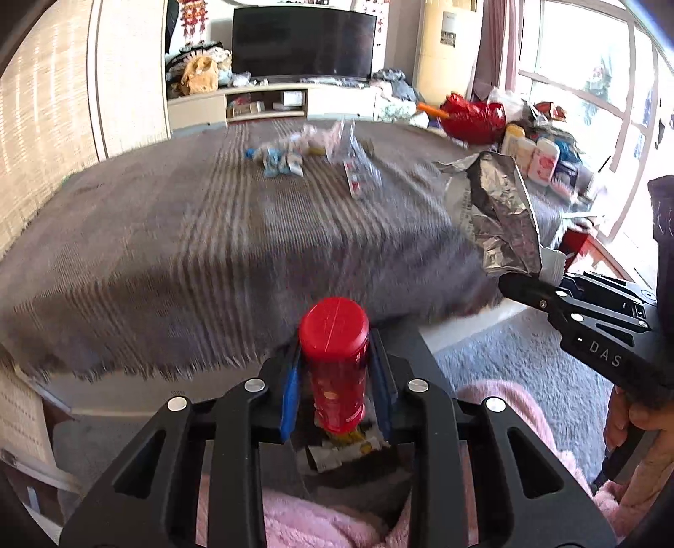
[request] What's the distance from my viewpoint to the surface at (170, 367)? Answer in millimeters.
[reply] 226 millimeters
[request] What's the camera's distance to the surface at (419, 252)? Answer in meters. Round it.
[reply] 0.23 meters
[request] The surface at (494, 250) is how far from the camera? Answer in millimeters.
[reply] 147 millimeters
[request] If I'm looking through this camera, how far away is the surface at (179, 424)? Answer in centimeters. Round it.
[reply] 5 centimeters
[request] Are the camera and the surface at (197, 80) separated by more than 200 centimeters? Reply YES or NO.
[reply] NO
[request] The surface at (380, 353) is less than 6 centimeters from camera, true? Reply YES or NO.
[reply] NO
